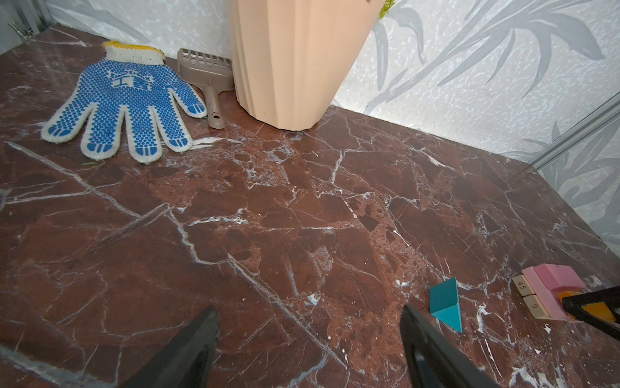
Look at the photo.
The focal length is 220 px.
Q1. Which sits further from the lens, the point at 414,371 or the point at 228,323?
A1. The point at 228,323, it's more distant.

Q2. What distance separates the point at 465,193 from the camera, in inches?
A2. 16.8 inches from the camera.

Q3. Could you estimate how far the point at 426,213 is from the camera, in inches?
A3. Estimated at 13.7 inches.

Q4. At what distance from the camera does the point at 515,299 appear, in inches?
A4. 11.9 inches from the camera.

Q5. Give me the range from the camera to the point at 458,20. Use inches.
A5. It's about 16.1 inches away.

